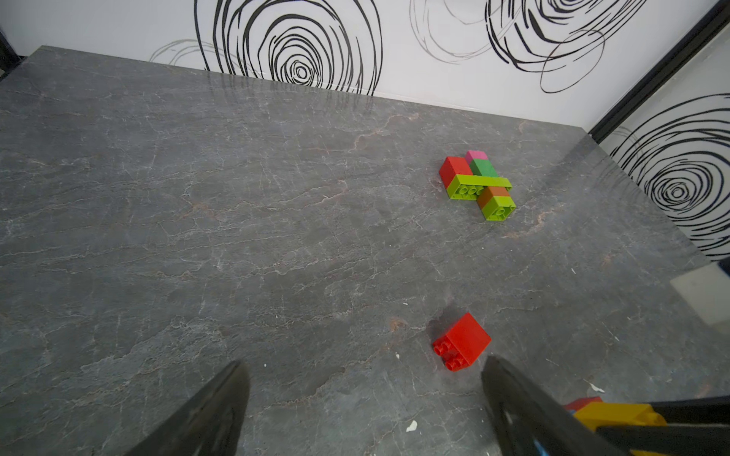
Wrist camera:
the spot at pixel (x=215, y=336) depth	0.228 m
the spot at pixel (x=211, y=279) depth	0.254 m
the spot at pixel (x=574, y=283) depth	0.360 m
